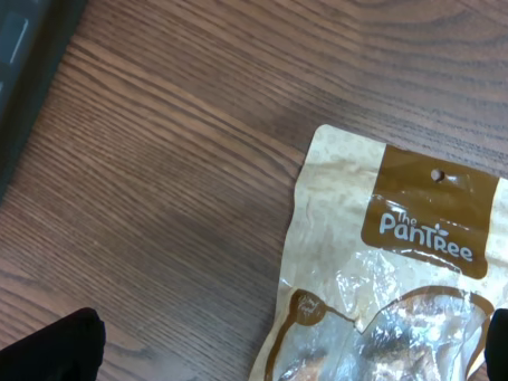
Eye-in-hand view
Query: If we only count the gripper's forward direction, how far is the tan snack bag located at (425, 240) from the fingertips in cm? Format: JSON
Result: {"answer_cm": 9.8}
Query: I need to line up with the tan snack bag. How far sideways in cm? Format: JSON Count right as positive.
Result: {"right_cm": 7.5}
